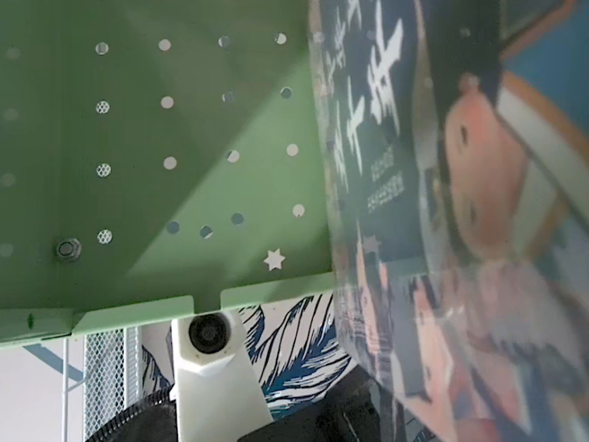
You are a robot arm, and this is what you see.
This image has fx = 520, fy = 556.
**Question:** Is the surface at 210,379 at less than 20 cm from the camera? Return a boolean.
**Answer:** False

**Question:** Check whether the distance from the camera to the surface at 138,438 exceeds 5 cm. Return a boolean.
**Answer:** True

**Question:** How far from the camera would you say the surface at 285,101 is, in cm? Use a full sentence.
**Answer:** Measured from the camera, the surface at 285,101 is 28.0 cm away.

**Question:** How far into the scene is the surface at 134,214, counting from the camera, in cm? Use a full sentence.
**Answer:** The depth of the surface at 134,214 is 27.2 cm.

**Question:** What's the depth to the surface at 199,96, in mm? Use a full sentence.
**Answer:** The surface at 199,96 appears at a camera distance of 280 mm.

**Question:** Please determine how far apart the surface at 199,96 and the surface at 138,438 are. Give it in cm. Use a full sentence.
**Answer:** Measured point to point, the surface at 199,96 and the surface at 138,438 are 20.8 cm apart.

